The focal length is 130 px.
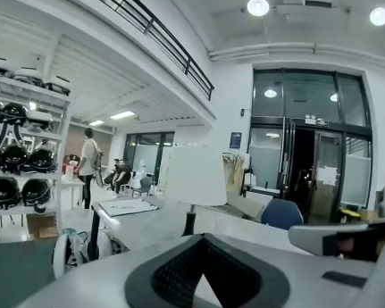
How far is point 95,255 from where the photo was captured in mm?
727

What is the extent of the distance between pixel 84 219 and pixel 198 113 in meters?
3.206

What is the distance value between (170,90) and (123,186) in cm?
381.7

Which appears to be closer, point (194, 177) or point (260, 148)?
point (194, 177)

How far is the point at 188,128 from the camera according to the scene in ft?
14.449

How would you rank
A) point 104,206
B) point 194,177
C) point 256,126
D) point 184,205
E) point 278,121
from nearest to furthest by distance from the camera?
point 194,177 → point 104,206 → point 184,205 → point 278,121 → point 256,126

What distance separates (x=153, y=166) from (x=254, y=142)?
371.7cm

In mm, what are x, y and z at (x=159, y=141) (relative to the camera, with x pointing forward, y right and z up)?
(5288, -1303, 503)

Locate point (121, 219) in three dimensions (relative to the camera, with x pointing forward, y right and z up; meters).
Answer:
(0.569, -0.346, -0.312)

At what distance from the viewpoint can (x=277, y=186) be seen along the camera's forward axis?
2996 millimetres

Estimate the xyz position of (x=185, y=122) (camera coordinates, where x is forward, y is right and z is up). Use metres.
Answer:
(4.469, -0.240, 1.043)

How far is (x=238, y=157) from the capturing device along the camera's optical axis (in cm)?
321.1

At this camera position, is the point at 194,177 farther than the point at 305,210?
No

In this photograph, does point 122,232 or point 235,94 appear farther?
point 235,94

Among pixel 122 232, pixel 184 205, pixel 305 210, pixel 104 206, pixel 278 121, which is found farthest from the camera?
pixel 278 121

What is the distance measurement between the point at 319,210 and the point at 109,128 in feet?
26.625

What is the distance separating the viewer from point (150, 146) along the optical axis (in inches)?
215.26

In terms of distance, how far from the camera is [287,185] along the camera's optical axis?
2.702 m

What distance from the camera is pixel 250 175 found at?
2931 millimetres

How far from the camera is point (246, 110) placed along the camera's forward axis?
11.689 feet

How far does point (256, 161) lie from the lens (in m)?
3.447

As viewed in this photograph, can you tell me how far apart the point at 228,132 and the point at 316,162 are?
249.0 centimetres

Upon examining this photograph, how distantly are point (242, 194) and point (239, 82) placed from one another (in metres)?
3.285
